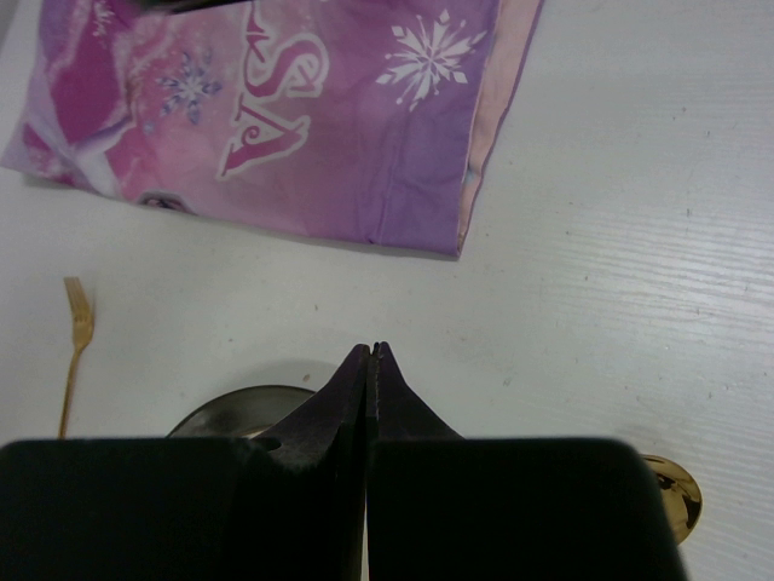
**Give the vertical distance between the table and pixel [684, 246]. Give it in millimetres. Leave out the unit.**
0

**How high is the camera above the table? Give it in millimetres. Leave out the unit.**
256

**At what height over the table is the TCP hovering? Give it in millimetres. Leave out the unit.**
119

